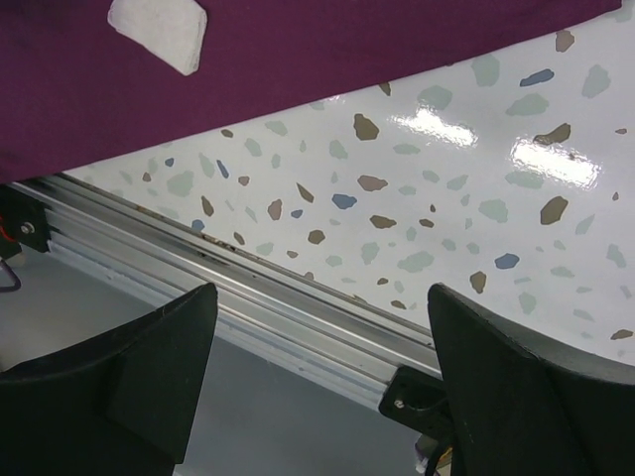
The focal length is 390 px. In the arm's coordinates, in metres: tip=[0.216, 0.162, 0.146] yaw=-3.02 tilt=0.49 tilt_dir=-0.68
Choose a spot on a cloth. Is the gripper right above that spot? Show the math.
Cloth: pixel (86, 98)
Spot straight below the gripper: (395, 171)
Offset right in the picture ≈ -0.259 m
Offset up in the picture ≈ 0.034 m
Picture right, in the arm's axes = (cos(yaw), sin(yaw)) = (cos(-3.02), sin(-3.02)) = (-0.993, -0.121)
Picture up, in the arm's axes = (-sin(yaw), cos(yaw)) = (0.121, -0.993)
Move = offset right × picture right + offset up × picture up = -0.259 × (-0.993, -0.121) + 0.034 × (0.121, -0.993) = (0.261, -0.002) m
Goal = tip + move = (0.216, 0.162) + (0.261, -0.002) = (0.477, 0.160) m
Distance to move = √(0.261² + (-0.002)²) = 0.261 m
Lined up (within 0.02 m)? 0.261 ≥ 0.02, so no
